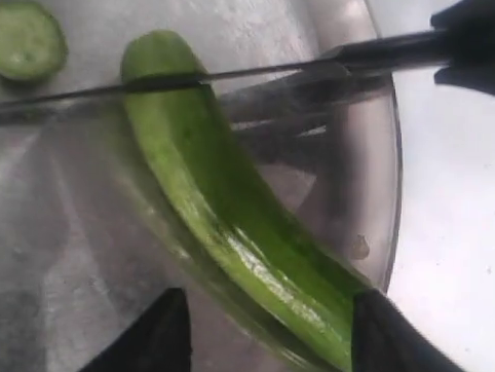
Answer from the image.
In the pointing direction, the distance still to close between the jaws and the vegetable near (212, 183) is 3 centimetres.
To reach the vegetable near (212, 183), the hand has to go left.
For the fingers to point right at the vegetable near (212, 183), the wrist-cam view says move up.
